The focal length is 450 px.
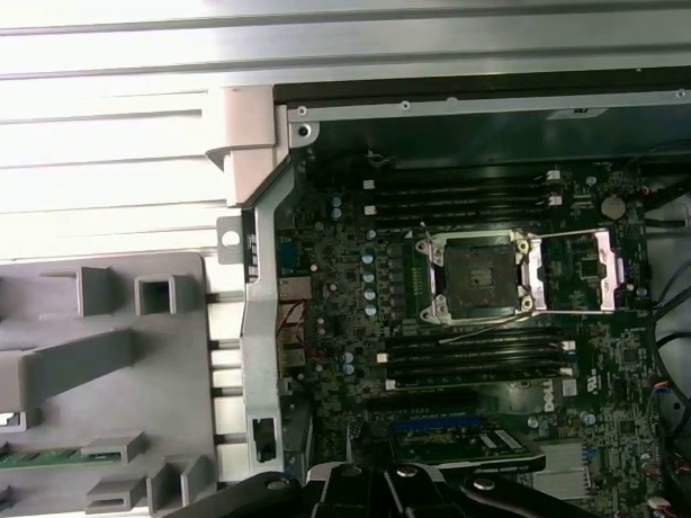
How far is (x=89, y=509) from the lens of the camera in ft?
1.109

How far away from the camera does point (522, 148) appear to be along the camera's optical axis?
1.056ft

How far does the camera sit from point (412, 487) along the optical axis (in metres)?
0.103

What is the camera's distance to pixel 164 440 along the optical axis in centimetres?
36.5

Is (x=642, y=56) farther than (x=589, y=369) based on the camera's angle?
Yes

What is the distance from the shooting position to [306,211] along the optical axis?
0.362m

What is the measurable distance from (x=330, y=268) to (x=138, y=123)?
0.209 m

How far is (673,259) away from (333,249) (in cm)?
29.4

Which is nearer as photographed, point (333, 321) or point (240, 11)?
point (333, 321)

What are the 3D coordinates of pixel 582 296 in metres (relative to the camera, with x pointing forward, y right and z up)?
(0.366, 0.195, -0.031)

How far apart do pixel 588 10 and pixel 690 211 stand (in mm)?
199

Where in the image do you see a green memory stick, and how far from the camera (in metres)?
[41,455], 0.350 metres

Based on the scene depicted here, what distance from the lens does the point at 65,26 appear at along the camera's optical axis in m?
0.386

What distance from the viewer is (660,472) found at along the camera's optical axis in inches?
14.21

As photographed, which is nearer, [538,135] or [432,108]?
[432,108]

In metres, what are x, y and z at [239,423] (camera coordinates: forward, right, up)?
(0.372, -0.090, -0.139)

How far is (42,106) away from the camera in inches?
15.02

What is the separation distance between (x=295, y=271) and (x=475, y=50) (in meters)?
0.251
